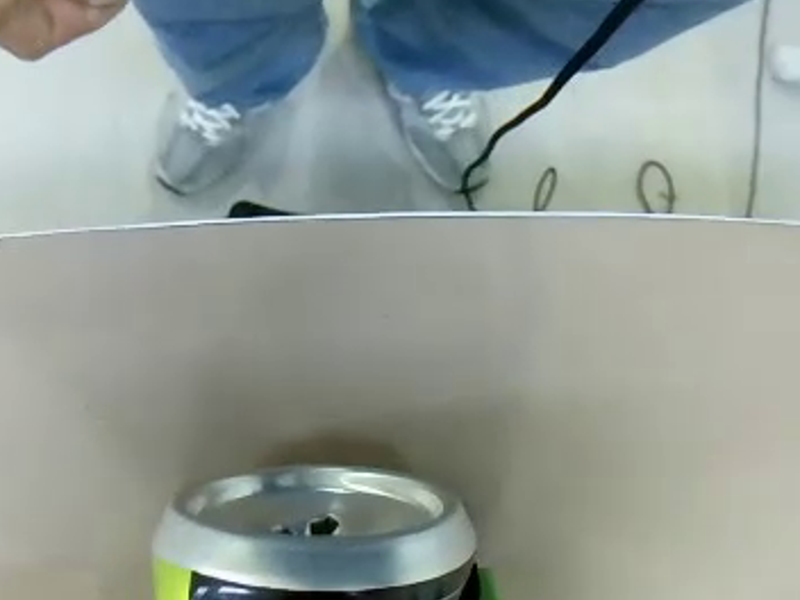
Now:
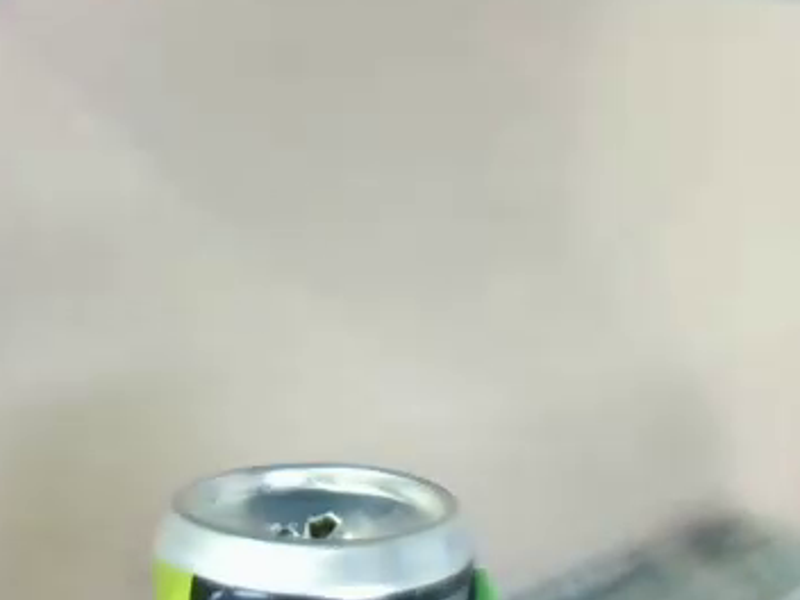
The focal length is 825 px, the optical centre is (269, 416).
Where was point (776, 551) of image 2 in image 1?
out of view
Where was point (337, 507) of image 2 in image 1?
moved
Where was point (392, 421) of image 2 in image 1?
out of view
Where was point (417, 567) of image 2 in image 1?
moved
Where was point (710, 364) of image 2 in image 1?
out of view
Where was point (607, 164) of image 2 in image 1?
out of view
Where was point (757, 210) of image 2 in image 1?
out of view
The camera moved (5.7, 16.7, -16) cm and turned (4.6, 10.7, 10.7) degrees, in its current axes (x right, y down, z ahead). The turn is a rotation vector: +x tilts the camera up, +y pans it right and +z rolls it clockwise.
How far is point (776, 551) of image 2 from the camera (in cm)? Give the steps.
Same point in image 1: out of view, so can't triangulate
Depth by eye ~ 30.3 cm
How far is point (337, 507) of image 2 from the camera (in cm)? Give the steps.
Same point in image 1: it moved, so can't triangulate
Depth by eye ~ 13.7 cm
